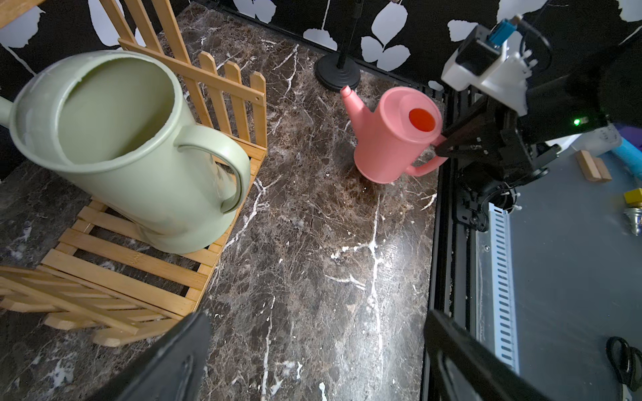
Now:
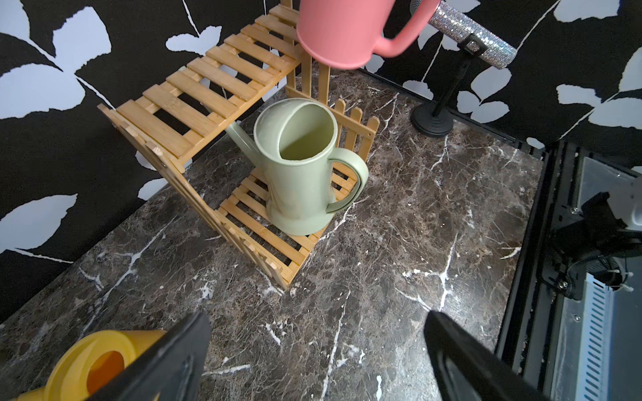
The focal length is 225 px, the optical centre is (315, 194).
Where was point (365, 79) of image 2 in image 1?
[256, 30]
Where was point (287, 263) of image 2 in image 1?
[183, 292]
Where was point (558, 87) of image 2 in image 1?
[449, 23]
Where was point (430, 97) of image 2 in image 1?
[335, 48]
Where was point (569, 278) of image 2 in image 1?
[478, 213]
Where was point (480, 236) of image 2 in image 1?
[401, 192]
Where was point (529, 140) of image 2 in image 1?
[430, 84]
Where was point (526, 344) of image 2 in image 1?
[451, 287]
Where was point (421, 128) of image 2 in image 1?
[328, 83]
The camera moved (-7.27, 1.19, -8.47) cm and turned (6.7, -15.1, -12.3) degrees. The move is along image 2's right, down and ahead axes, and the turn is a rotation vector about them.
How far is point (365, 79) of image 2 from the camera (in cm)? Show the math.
Match in image 1: (256, 30)
Lens distortion: small, but non-square pixels can throw off triangulation
Depth ≈ 71.5 cm
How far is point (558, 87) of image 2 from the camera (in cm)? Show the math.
Match in image 1: (449, 23)
Lens distortion: small, but non-square pixels can throw off triangulation
Depth ≈ 54.8 cm
